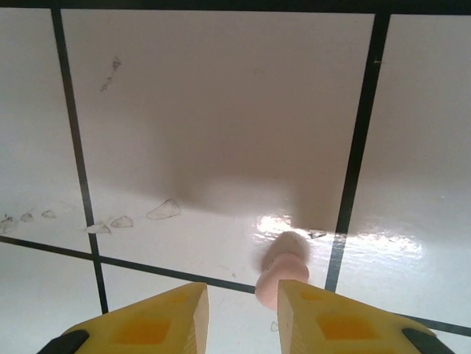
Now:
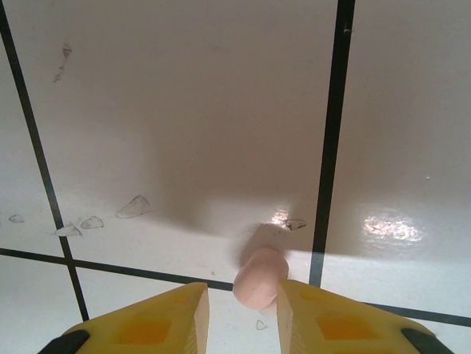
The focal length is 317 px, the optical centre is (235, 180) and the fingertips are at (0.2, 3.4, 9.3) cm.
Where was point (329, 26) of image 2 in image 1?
[361, 57]
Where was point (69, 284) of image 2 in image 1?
[93, 280]
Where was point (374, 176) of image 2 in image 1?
[393, 193]
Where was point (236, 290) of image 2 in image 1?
[258, 293]
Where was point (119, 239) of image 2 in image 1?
[147, 238]
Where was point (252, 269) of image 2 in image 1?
[274, 273]
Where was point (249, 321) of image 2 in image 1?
[265, 323]
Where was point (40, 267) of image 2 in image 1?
[66, 261]
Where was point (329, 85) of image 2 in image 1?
[357, 108]
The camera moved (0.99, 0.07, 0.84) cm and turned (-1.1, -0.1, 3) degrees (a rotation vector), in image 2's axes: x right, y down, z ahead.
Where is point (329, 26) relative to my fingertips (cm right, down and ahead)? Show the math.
Same point in image 1: (361, 57)
Lens distortion: small
Corrected for the turn = (361, 57) rotated by (1.1, 0.1, -3) degrees = (356, 43)
Disparity in x = 356 - 329 = 27 px
Pixels from centre = 356 - 235 = 121 px
Depth = (focal length * move right - pixels from centre * move ahead) / disparity = (317 * 0.99 - 121 * 0.84) / 27 = (313.83 - 101.64) / 27 = 212.19 / 27 = 7.9 cm
Right of the camera = (x - centre x) * depth / focal length = (329 - 235) * 7.9 / 317 = 2.3 cm
Down from the camera = (y - centre y) * depth / focal length = (26 - 180) * 7.9 / 317 = -3.8 cm
From the fingertips = (right, down, depth) - fingertips = (2.3, -3.8, 7.9) - (0.2, 3.4, 9.3) = (2.1, -7.2, -1.4) cm
Between the fingers? no
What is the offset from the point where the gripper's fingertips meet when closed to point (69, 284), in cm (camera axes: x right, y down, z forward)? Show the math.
Same point in image 1: (93, 280)
Lens distortion: small
Corrected for the turn = (93, 280) rotated by (1.1, 0.1, -3) degrees = (100, 280)
Disparity in x = 100 - 69 = 31 px
Pixels from centre = 100 - 235 = -135 px
Depth = (focal length * move right - pixels from centre * move ahead) / disparity = (317 * 0.99 - (-135) * 0.84) / 31 = (313.83 - (-113.4)) / 31 = 427.23 / 31 = 13.8 cm
Right of the camera = (x - centre x) * depth / focal length = (69 - 235) * 13.8 / 317 = -7.2 cm
Down from the camera = (y - centre y) * depth / focal length = (284 - 180) * 13.8 / 317 = 4.5 cm
From the fingertips = (right, down, depth) - fingertips = (-7.2, 4.5, 13.8) - (0.2, 3.4, 9.3) = (-7.4, 1.1, 4.5) cm
Between the fingers? no
